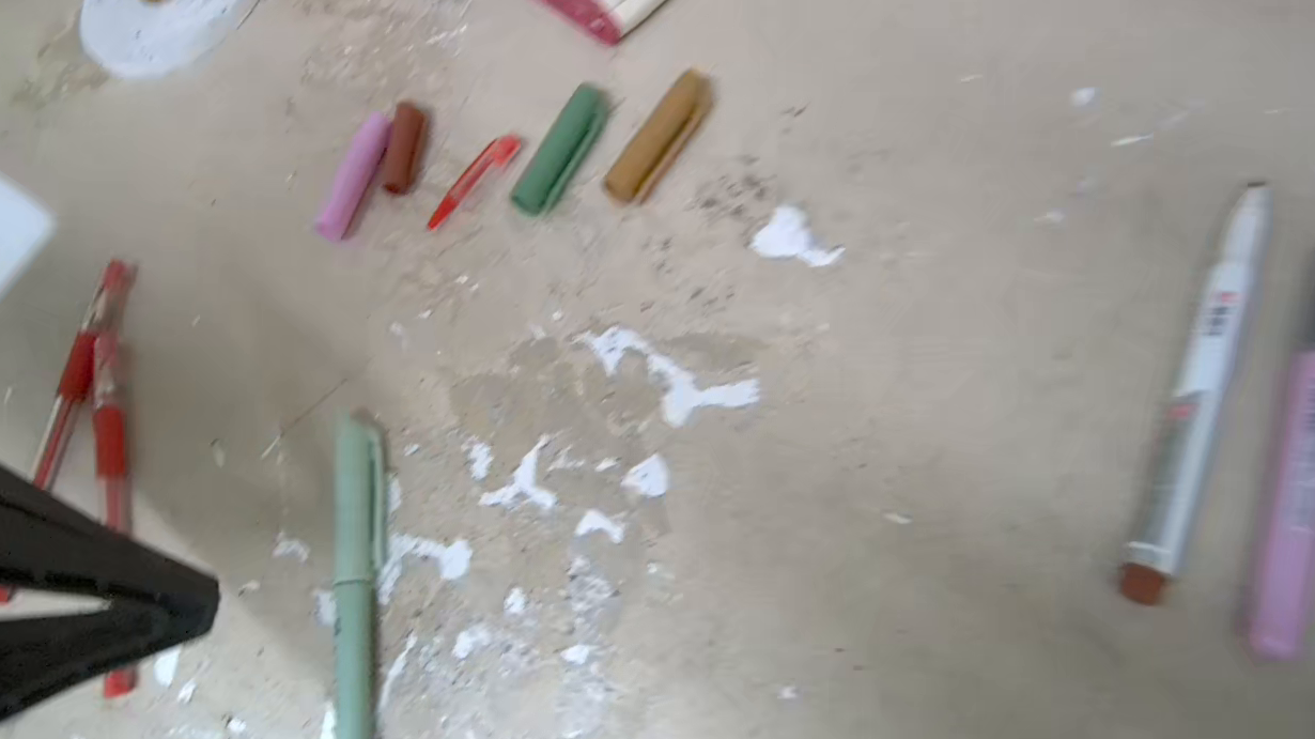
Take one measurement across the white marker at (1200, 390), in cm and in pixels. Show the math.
Physical span ≈ 13.0 cm
Edges: (1140, 604), (1259, 183)
Span in pixels = sqrt((1259 - 1140)^2 + (604 - 183)^2) = 437 px
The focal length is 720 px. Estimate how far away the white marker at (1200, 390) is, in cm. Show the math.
Depth = focal length * physical span / span in pixels = 720 * 13.0 / 437 = 21.4 cm
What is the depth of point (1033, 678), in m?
0.197
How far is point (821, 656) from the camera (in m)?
0.213
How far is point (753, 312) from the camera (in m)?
0.256
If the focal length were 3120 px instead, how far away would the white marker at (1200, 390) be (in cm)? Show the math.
Depth = focal length * physical span / span in pixels = 3120 * 13.0 / 437 = 92.8 cm
